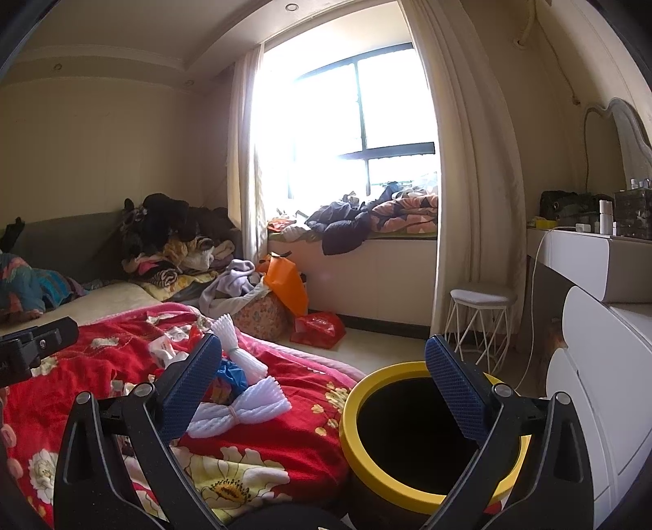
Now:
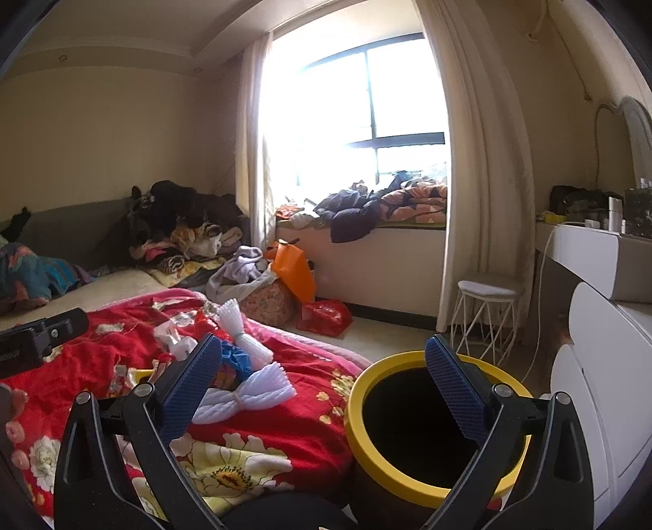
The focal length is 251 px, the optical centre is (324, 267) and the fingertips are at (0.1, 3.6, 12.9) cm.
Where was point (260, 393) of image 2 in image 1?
[255, 407]
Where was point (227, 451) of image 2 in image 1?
[225, 464]
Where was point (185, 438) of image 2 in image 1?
[183, 452]
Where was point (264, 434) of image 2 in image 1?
[260, 447]
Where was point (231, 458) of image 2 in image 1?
[229, 470]
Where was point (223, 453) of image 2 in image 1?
[221, 466]
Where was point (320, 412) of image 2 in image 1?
[315, 425]
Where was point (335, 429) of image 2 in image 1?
[331, 441]
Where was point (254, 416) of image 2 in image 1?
[251, 430]
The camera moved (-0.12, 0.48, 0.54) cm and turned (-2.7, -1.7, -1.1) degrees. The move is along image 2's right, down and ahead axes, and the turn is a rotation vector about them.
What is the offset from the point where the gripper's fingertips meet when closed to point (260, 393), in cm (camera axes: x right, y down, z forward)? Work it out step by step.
Same point in image 1: (255, 407)
Lens distortion: too large to triangulate
Estimated depth ≈ 29.6 cm
Right of the camera ≈ -8.5 cm
Down from the camera ≈ 16.8 cm
From the fingertips = (right, down, depth) - fingertips = (-8.5, 16.8, 29.6) - (0.1, 3.6, 12.9) = (-8.6, 13.2, 16.7) cm
Between the fingers? no
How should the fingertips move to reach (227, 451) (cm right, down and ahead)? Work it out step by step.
Same point in image 1: (225, 464)
Lens distortion: too large to triangulate
Estimated depth ≈ 20.8 cm
Right of the camera ≈ -10.9 cm
Down from the camera ≈ 20.7 cm
From the fingertips = (right, down, depth) - fingertips = (-10.9, 20.7, 20.8) - (0.1, 3.6, 12.9) = (-11.0, 17.1, 7.9) cm
Between the fingers? no
